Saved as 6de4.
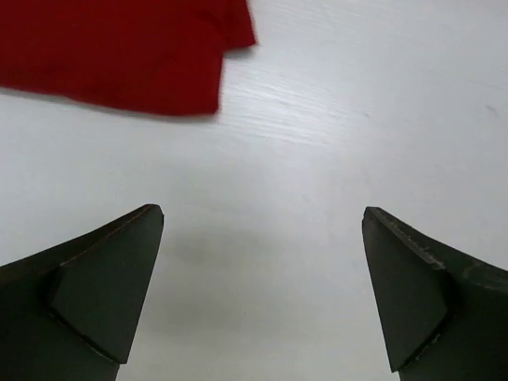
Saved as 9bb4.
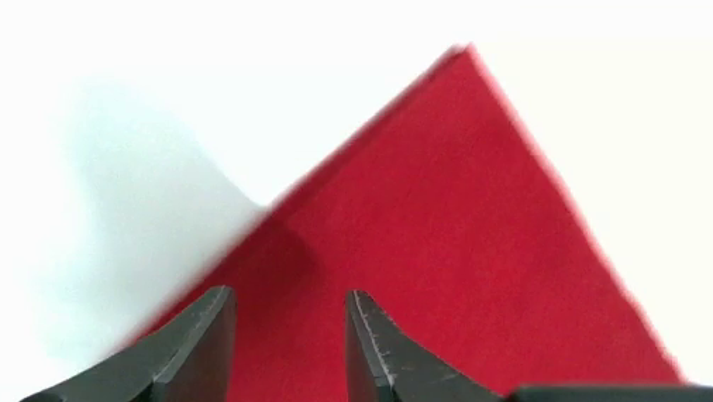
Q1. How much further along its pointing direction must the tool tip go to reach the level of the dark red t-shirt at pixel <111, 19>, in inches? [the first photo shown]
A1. 7.7in.

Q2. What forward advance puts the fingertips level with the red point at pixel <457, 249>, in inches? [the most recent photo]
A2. That'd be 1.3in.

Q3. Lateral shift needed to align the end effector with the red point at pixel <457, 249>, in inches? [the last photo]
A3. Roughly 2.2in to the right.

